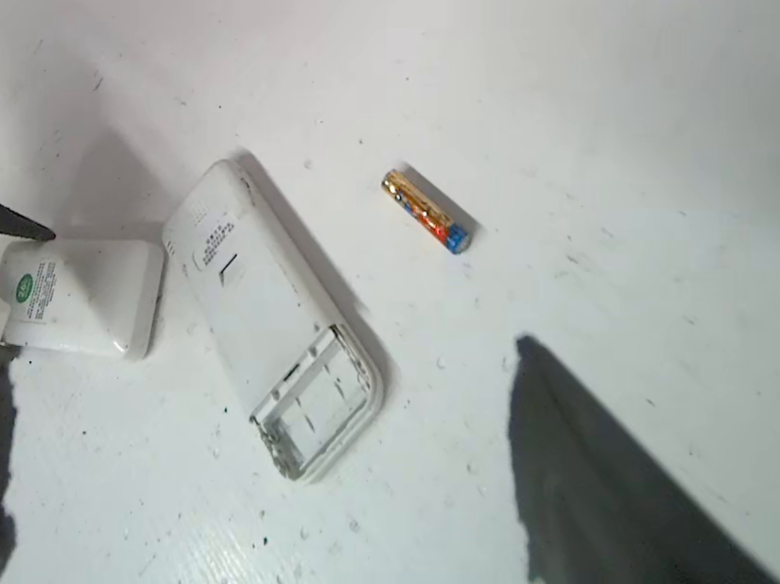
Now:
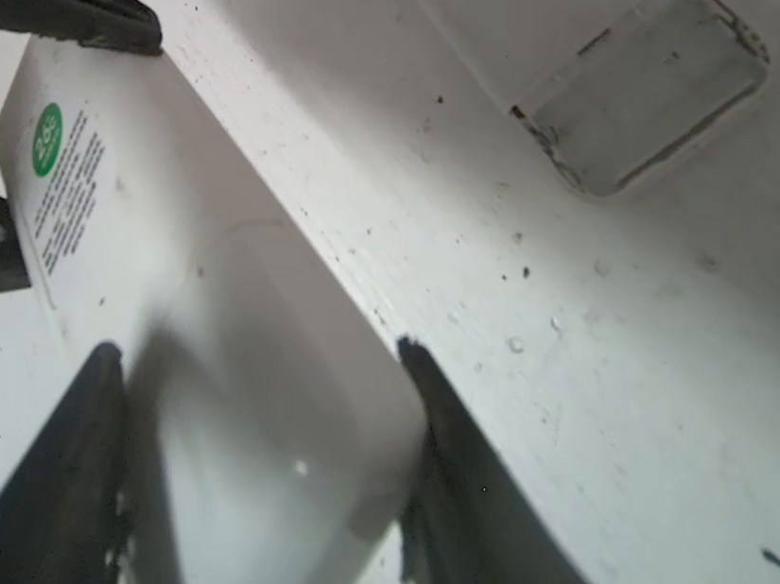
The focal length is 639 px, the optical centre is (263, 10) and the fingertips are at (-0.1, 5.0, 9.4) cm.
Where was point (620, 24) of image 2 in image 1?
[302, 362]
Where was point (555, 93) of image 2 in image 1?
[272, 407]
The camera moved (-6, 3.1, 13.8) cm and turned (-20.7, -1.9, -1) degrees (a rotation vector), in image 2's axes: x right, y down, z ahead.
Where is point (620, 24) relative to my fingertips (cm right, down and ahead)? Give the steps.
Same point in image 1: (302, 362)
Lens distortion: small
Without the rotation = (302, 362) rotated by (20.7, 1.9, 1) degrees = (314, 103)
Disparity in x = 314 - 620 = -306 px
Pixels from centre = 314 - 263 = 51 px
Depth = (focal length * move right - pixels from centre * move ahead) / disparity = (639 * (-6) - 51 * 13.8) / (-306) = (-3834 - 703.8) / (-306) = -4537.8 / (-306) = 14.8 cm
Right of the camera = (x - centre x) * depth / focal length = (620 - 263) * 14.8 / 639 = 8.3 cm
Down from the camera = (y - centre y) * depth / focal length = (24 - 10) * 14.8 / 639 = 0.3 cm
From the fingertips = (right, down, depth) - fingertips = (8.3, 0.3, 14.8) - (-0.1, 5.0, 9.4) = (8.4, -4.7, 5.4) cm
If I closed now, would that point be between the fingertips? no
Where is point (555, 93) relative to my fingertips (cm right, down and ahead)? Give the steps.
Same point in image 1: (272, 407)
Lens distortion: small
Without the rotation = (272, 407) rotated by (20.7, 1.9, 1) degrees = (287, 136)
Disparity in x = 287 - 555 = -268 px
Pixels from centre = 287 - 263 = 24 px
Depth = (focal length * move right - pixels from centre * move ahead) / disparity = (639 * (-6) - 24 * 13.8) / (-268) = (-3834 - 331.2) / (-268) = -4165.2 / (-268) = 15.5 cm
Right of the camera = (x - centre x) * depth / focal length = (555 - 263) * 15.5 / 639 = 7.1 cm
Down from the camera = (y - centre y) * depth / focal length = (93 - 10) * 15.5 / 639 = 2.0 cm
From the fingertips = (right, down, depth) - fingertips = (7.1, 2.0, 15.5) - (-0.1, 5.0, 9.4) = (7.2, -3.0, 6.1) cm
If I closed now, would that point be between the fingertips? no
